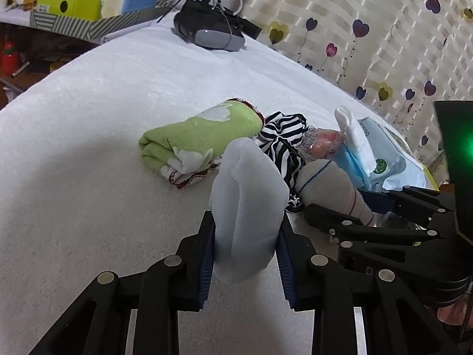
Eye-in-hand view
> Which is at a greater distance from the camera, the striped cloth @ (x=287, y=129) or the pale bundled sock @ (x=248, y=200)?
Farther: the striped cloth
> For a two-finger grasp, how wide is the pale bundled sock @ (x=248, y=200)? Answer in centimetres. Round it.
Just about 3 centimetres.
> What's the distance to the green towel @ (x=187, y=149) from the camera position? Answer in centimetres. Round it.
Its depth is about 15 centimetres.
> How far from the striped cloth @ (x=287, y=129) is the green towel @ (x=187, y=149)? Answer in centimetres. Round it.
13 centimetres or so.
